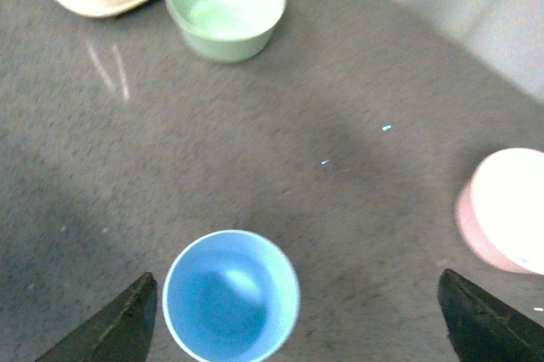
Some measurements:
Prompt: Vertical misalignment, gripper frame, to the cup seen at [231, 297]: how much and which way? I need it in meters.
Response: Approximately 0.143 metres down.

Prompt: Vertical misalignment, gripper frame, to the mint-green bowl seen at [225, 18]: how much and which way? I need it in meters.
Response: Approximately 0.045 metres up.

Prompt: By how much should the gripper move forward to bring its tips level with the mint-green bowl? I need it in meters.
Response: Approximately 0.394 metres.

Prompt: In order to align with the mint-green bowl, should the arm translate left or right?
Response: Left, I think.

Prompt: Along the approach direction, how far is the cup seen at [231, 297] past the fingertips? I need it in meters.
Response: The cup seen at [231, 297]: 0.136 metres.

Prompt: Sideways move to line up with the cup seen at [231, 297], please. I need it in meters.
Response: For the cup seen at [231, 297]: 0.037 metres left.

